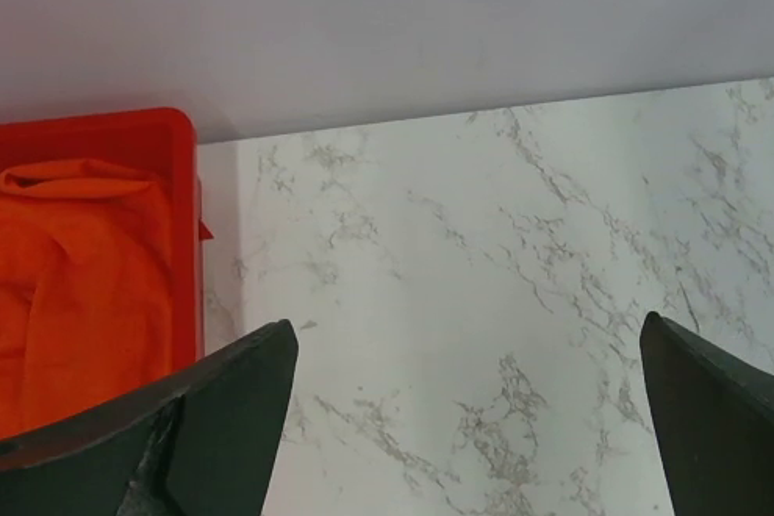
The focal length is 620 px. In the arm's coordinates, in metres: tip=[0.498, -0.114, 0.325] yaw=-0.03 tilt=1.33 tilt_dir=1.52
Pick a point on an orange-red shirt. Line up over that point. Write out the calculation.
Orange-red shirt: at (57, 288)
Going straight down, the gripper lands at: (443, 476)
Gap right in the picture ~ -0.266 m
Gap up in the picture ~ 0.113 m
Picture right, in the arm's axes = (cos(yaw), sin(yaw)) = (cos(-0.03), sin(-0.03)) = (1.000, -0.030)
Picture up, in the arm's axes = (-sin(yaw), cos(yaw)) = (0.030, 1.000)
Move = gap right * picture right + gap up * picture up = -0.266 * (1.000, -0.030) + 0.113 * (0.030, 1.000) = (-0.263, 0.121) m
Goal = tip + move = (0.498, -0.114) + (-0.263, 0.121) = (0.235, 0.007) m
Distance to move = sqrt((-0.263)**2 + 0.121**2) = 0.289 m
Lined up before the move (within 0.02 m)? 0.289 >= 0.02, so no
